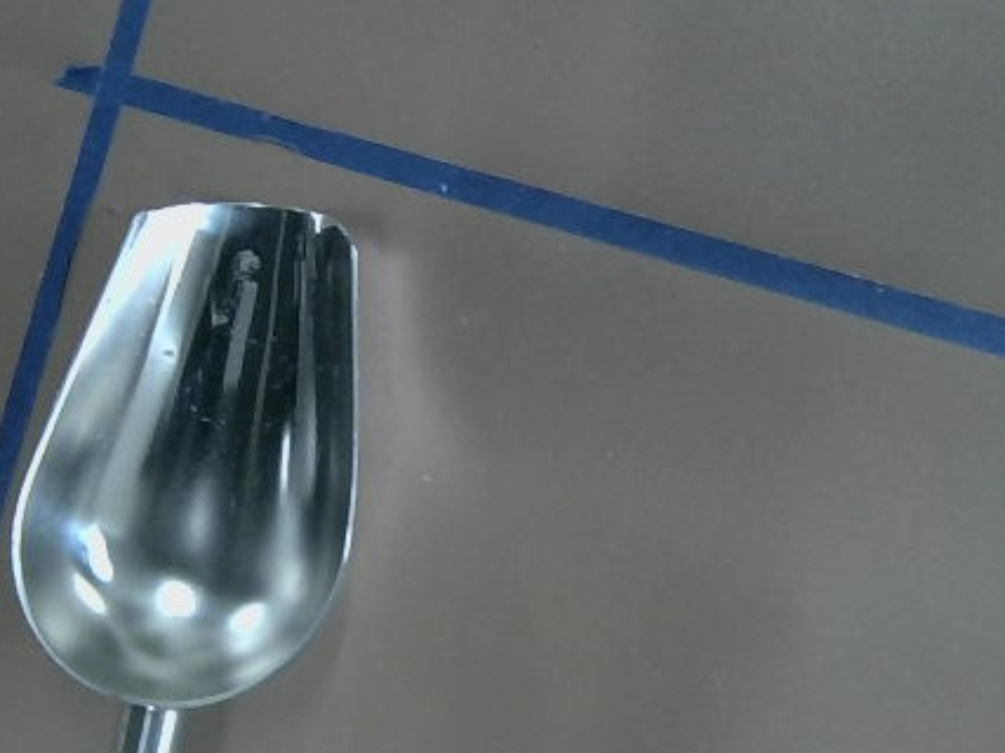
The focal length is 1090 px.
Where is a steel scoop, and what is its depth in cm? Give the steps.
Position in the image: (184, 509)
Endpoints: (29, 618), (318, 618)
Span in pixels = 318 - 29 = 289 px
True span ≈ 8.1 cm
Distance = focal length × true span / span in pixels = 1090 × 8.1 / 289 = 30.6 cm
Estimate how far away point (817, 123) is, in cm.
30.2
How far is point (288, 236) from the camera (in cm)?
31.8
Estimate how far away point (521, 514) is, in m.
0.322
